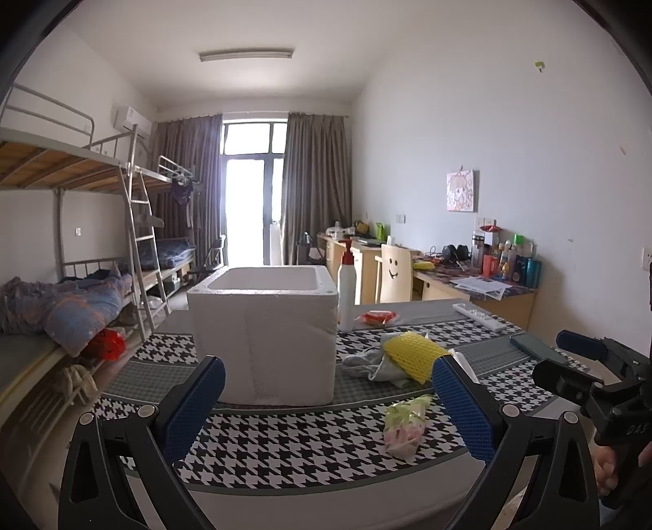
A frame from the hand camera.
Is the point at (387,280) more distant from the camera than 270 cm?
No
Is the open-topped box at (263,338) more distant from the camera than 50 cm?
No
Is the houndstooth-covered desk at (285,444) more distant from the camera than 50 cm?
No
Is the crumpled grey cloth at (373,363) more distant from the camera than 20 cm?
Yes
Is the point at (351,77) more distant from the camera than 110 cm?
Yes
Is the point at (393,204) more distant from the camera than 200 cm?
Yes
